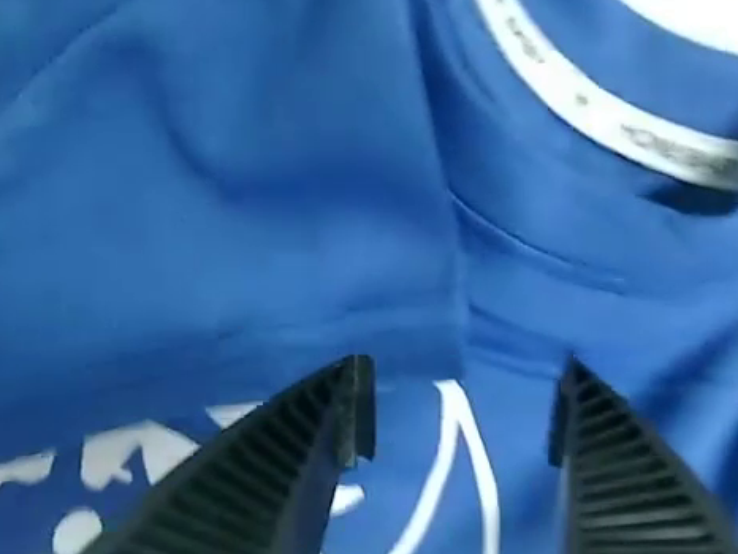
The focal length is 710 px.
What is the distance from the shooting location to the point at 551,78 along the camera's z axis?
0.14 m

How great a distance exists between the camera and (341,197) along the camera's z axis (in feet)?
0.48

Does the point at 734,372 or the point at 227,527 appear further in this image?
the point at 734,372

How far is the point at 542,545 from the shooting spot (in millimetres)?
161

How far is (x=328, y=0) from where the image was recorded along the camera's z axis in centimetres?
14.0

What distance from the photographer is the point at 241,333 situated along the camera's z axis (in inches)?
6.02

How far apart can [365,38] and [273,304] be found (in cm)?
5.7

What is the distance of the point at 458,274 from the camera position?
149 millimetres

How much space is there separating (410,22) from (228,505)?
0.310ft

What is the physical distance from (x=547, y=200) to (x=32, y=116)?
0.345ft

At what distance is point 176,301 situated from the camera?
0.495 ft

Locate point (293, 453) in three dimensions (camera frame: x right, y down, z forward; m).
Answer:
(-0.011, 0.026, 0.106)

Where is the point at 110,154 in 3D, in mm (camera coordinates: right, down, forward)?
(-53, -25, 150)

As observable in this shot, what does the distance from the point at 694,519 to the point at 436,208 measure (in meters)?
0.08

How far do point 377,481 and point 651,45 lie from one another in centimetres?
10.9

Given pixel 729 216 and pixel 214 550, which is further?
pixel 729 216

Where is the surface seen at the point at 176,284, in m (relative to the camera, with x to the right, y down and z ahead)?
(-0.040, 0.001, 0.151)

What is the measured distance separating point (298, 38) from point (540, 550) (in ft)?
0.40

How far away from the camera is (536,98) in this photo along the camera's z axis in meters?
0.14

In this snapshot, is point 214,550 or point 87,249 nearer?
point 214,550

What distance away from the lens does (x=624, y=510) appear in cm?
8.8
